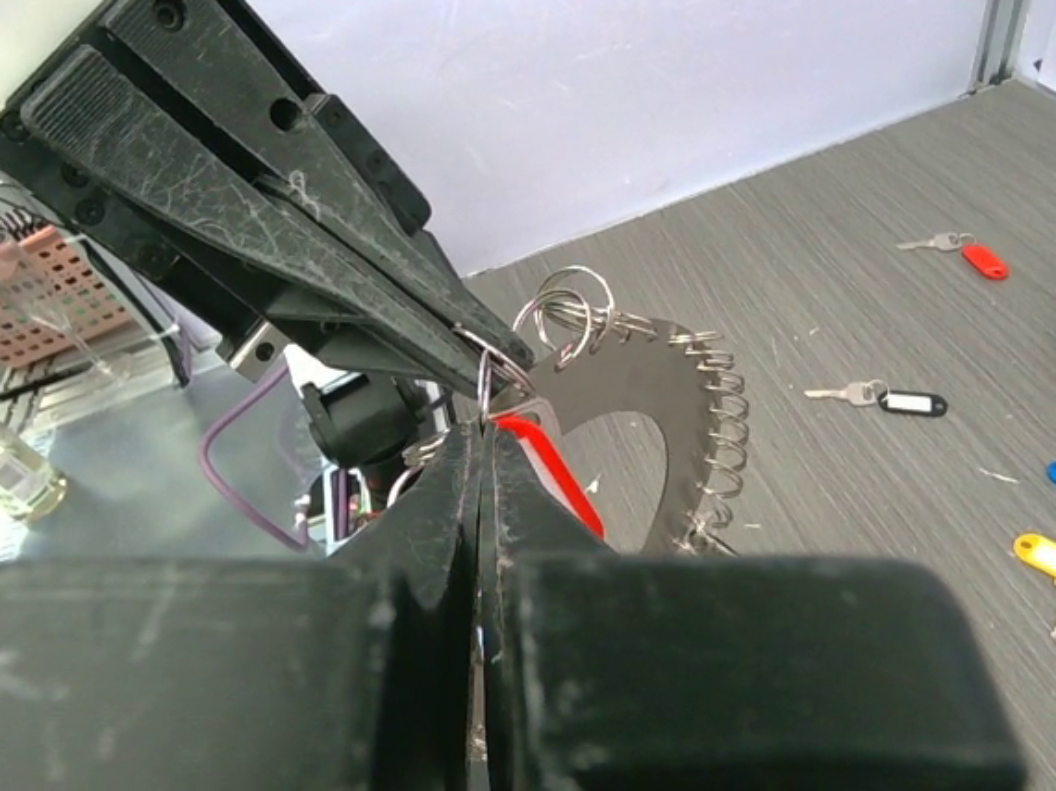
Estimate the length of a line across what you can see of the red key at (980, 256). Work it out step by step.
Physical span ~ 4.6 cm
Edge pixels: (966, 244), (1005, 278)
Apparent span = sqrt((1005 - 966)**2 + (278 - 244)**2) = 52 px
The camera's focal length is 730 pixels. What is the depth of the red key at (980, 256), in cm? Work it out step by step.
Distance = focal length * physical span / apparent span = 730 * 4.6 / 52 = 64.6 cm
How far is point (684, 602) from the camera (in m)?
0.034
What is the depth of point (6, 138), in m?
0.160
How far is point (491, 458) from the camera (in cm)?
12.3
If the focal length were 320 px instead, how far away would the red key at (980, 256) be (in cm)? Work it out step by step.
Distance = focal length * physical span / apparent span = 320 * 4.6 / 52 = 28.3 cm
